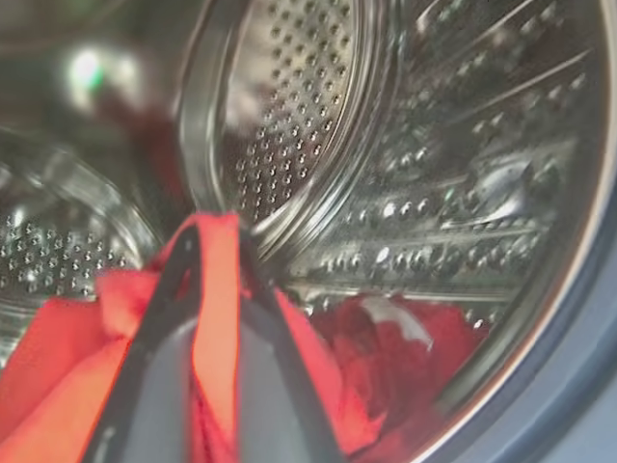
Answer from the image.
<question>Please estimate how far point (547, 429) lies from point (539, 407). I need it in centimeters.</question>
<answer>1.0 cm</answer>
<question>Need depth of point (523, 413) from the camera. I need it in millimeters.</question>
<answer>243 mm</answer>
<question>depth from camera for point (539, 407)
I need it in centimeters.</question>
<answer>23.7 cm</answer>
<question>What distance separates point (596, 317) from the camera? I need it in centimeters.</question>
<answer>22.6 cm</answer>
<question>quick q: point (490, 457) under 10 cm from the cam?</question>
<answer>No</answer>
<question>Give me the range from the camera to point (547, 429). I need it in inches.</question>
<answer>9.0 in</answer>
